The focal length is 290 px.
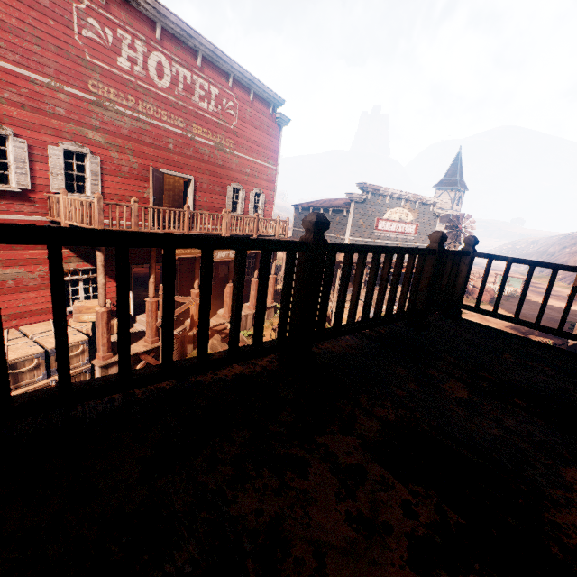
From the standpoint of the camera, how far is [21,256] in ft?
29.2

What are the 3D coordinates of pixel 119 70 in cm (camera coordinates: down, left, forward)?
(-762, 591, 1009)

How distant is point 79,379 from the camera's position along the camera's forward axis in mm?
8656

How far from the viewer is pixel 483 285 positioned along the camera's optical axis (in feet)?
12.2

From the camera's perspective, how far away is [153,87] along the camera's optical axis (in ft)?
36.8

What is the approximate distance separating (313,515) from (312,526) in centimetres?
4

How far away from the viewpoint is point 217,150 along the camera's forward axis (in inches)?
573

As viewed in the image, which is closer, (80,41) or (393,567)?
(393,567)

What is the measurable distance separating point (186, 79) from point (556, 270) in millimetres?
14577

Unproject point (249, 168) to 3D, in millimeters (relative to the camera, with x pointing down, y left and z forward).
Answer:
(-7020, 2288, 16828)

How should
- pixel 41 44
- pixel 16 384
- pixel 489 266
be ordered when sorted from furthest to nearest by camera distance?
pixel 41 44 > pixel 16 384 > pixel 489 266

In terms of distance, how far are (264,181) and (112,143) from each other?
31.0ft

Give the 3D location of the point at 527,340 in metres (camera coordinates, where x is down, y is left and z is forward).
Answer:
(0.62, -2.85, 3.44)

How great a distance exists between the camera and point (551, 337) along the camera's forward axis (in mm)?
20219

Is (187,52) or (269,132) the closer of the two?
(187,52)

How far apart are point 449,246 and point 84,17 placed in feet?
102

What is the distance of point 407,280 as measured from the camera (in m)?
2.96

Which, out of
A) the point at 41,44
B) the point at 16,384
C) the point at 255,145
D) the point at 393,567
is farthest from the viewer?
the point at 255,145

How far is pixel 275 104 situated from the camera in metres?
17.4

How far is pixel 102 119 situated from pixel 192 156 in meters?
3.97

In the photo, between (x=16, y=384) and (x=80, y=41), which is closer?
(x=16, y=384)

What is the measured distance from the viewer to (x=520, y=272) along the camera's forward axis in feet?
216

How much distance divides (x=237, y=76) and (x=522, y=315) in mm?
28952
